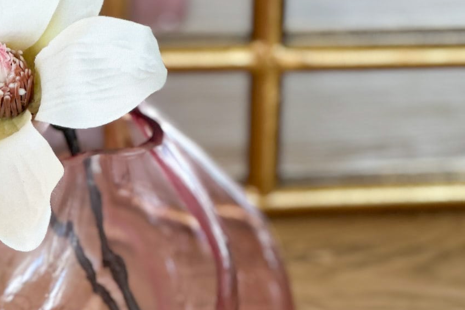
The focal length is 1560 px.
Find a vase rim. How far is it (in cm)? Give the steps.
Position in the image: (123, 150)
Opposite edges: (61, 159), (160, 124)
Apparent span = √((160 − 61)² + (159 − 124)²) = 105 px
Real span ≈ 4.9 cm
Depth = focal length × real span / apparent span = 1560 × 4.9 / 105 = 72.8 cm
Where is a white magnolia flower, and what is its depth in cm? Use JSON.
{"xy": [21, 69], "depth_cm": 64.5}
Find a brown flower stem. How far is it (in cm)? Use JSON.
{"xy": [122, 281], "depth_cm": 72.6}
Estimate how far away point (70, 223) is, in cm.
70.9
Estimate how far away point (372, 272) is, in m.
0.952
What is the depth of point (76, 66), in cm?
63.2
